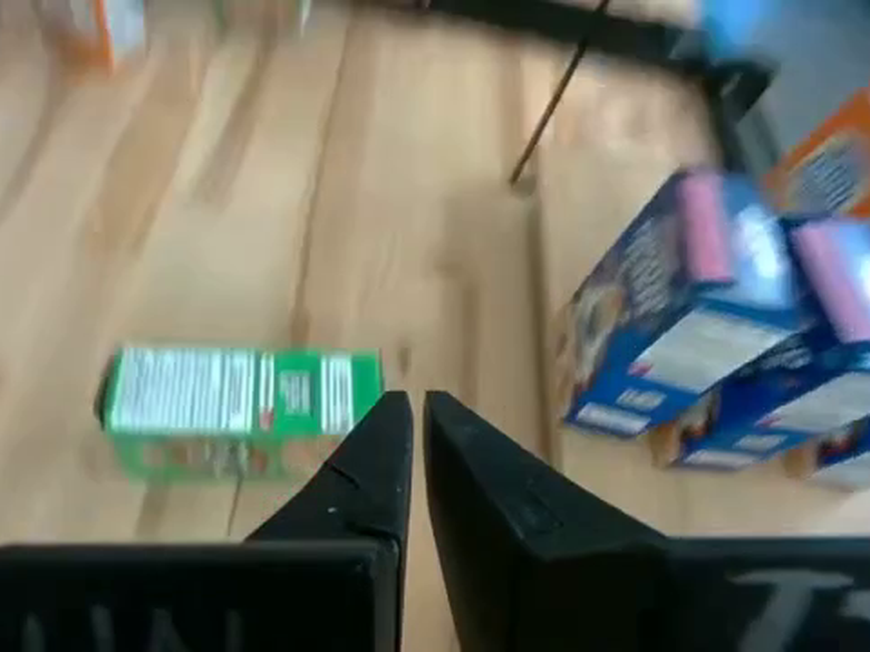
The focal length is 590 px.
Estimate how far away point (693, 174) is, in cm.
23.9
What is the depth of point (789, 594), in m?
0.035
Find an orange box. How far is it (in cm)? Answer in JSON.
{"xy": [95, 28], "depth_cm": 42.2}
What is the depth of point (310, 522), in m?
0.061
